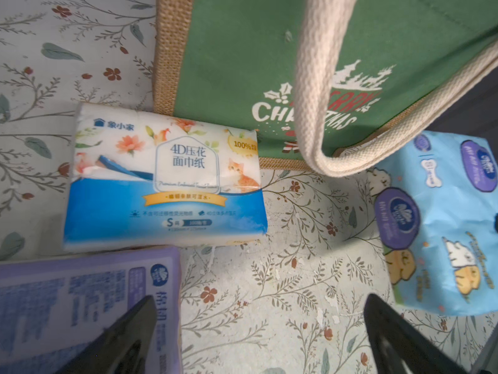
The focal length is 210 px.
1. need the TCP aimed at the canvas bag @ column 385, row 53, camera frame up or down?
In the camera picture, the vertical way to aim at the canvas bag is up.
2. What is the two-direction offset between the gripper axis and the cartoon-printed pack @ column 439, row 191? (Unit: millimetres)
The planar move that aligns the end effector with the cartoon-printed pack @ column 439, row 191 is 139 mm right and 12 mm up.
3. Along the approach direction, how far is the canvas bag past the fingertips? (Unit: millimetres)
The forward distance from the fingertips along the gripper's pointing direction to the canvas bag is 81 mm.
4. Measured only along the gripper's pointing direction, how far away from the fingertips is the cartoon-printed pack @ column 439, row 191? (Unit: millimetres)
The approach-axis offset between the TCP and the cartoon-printed pack @ column 439, row 191 is 81 mm.
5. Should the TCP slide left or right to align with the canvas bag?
For alignment with the canvas bag, the direction of travel is right.
